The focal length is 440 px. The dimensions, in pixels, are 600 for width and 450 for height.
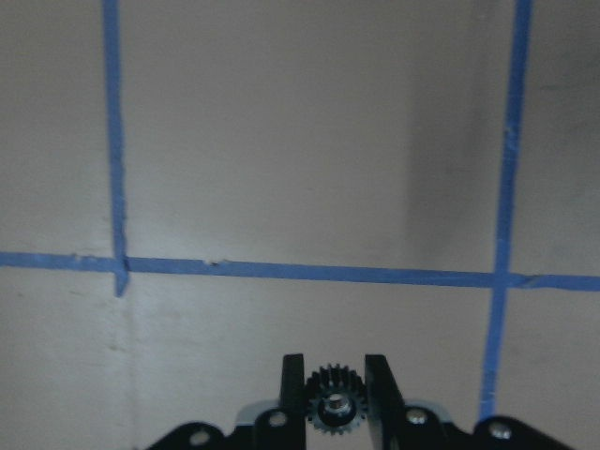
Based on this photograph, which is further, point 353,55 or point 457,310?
point 457,310

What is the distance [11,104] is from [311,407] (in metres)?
0.259

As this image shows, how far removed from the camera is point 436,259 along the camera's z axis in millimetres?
279

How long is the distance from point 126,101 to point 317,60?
119mm

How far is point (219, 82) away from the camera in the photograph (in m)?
0.264

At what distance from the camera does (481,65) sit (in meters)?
0.258

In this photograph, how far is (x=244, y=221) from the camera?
27.8cm

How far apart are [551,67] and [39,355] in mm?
378

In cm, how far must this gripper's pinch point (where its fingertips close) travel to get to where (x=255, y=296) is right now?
13.4

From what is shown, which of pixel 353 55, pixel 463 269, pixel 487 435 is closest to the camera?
pixel 487 435

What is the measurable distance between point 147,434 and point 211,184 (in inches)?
7.23

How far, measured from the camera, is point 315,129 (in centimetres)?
26.7

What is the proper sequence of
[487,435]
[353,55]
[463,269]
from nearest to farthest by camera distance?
[487,435] < [353,55] < [463,269]

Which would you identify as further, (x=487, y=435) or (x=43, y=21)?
(x=43, y=21)

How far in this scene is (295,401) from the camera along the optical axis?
0.124 meters

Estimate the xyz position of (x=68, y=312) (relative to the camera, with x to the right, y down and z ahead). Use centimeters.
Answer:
(-15.7, 5.9, 29.3)

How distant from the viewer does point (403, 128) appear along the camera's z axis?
26.5 cm

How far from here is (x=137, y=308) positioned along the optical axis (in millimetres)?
291

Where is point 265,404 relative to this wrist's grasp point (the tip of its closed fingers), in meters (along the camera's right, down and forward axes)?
(-0.036, 0.065, 0.138)

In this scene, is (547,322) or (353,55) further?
(547,322)

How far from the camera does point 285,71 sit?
261 mm

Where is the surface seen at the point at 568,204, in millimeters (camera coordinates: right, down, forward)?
(166, -13, 270)

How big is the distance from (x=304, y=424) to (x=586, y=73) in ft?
0.861

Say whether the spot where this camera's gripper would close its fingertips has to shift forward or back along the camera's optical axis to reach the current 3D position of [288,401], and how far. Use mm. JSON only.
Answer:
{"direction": "back", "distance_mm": 36}

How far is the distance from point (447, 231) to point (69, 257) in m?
0.245

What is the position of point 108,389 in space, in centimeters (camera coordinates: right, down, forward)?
(-13.4, 11.4, 30.1)

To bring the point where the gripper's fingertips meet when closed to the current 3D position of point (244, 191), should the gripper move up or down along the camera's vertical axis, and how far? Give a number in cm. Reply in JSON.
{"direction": "up", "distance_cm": 7.9}
